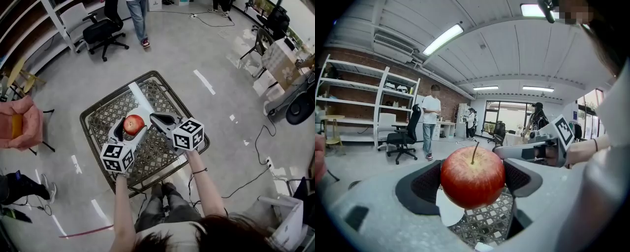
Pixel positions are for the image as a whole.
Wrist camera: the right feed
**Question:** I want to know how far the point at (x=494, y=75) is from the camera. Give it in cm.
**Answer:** 263.9

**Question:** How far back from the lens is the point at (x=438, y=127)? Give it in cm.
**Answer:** 279.3

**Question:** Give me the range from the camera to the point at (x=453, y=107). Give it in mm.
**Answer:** 4109

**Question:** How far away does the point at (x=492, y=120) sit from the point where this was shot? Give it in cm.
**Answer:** 495.8

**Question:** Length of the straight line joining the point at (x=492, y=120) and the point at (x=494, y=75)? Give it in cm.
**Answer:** 291.2

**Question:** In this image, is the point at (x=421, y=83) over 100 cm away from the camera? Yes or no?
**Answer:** Yes

